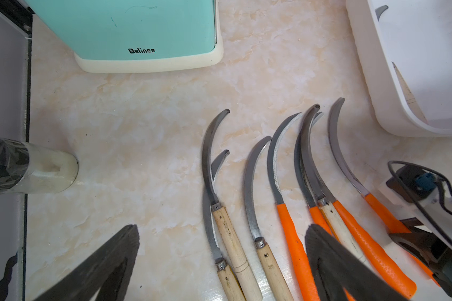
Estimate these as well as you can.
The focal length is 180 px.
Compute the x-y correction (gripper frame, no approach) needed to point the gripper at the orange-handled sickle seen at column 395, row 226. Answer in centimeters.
right by 27.7cm, then down by 16.2cm
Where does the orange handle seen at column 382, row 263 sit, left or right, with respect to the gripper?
right
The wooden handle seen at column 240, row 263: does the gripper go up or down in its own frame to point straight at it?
down
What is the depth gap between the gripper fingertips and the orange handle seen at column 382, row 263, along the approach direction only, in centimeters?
~9.6cm
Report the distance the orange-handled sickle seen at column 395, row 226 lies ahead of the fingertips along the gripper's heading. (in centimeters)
~12.9cm
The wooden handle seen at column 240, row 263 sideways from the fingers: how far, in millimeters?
right by 29mm
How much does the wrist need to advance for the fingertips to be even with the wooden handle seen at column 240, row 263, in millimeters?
~88mm
